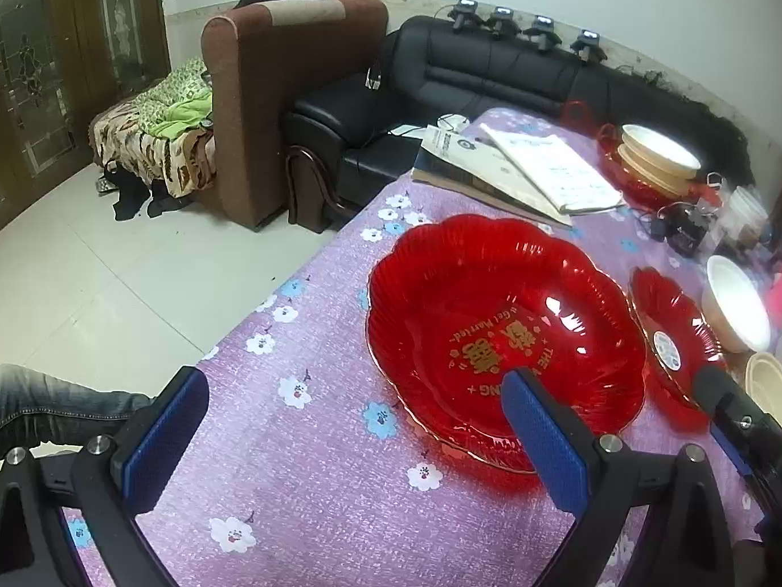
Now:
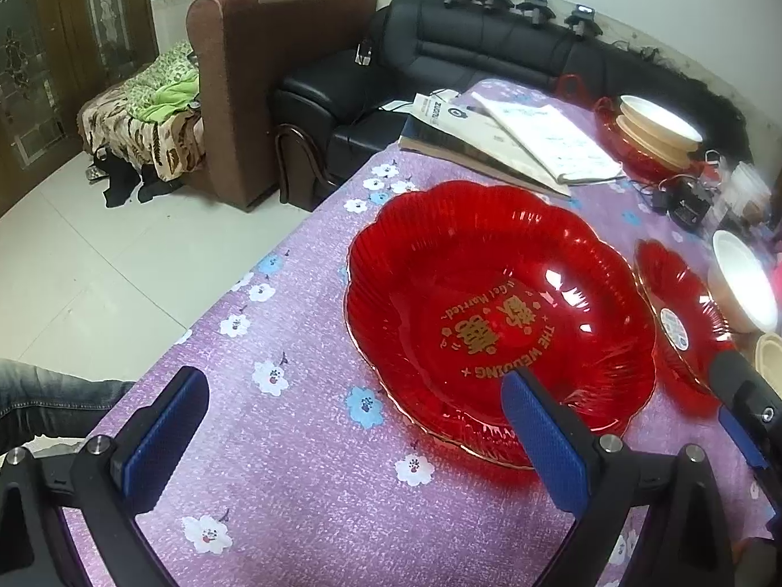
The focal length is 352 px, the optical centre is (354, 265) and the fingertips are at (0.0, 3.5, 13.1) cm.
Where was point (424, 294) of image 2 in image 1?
[435, 319]
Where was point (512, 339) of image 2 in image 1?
[514, 360]
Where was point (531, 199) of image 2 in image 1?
[534, 231]
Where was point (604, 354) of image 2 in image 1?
[597, 373]
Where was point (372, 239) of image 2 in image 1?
[389, 268]
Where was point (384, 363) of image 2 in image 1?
[400, 381]
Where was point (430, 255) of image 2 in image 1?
[441, 283]
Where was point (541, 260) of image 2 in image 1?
[542, 287]
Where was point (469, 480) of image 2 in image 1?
[473, 486]
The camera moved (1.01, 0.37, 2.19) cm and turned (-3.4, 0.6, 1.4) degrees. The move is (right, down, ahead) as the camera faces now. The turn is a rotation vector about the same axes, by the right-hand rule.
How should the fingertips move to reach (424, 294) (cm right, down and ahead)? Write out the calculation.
In image 1: (435, 319)
Lens distortion: small
With the camera's turn undone = (435, 319) rotated by (3.4, -0.6, -1.4) degrees = (432, 296)
Disparity in x = 432 - 424 = 8 px, too small to triangulate
Depth ~ 23.0 cm
Right of the camera = (x - centre x) * depth / focal length = (424 - 354) * 23.0 / 352 = 4.6 cm
Down from the camera = (y - centre y) * depth / focal length = (294 - 265) * 23.0 / 352 = 1.9 cm
From the fingertips = (right, down, depth) - fingertips = (4.6, 1.9, 23.0) - (0.0, 3.5, 13.1) = (4.6, -1.6, 9.9) cm
Between the fingers? no
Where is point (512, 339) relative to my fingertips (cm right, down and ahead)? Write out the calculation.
In image 1: (514, 360)
Lens distortion: too large to triangulate
Depth ~ 20.8 cm
Right of the camera ~ 10.2 cm
Down from the camera ~ 4.8 cm
From the fingertips = (right, down, depth) - fingertips = (10.2, 4.8, 20.8) - (0.0, 3.5, 13.1) = (10.2, 1.3, 7.7) cm
Between the fingers? no
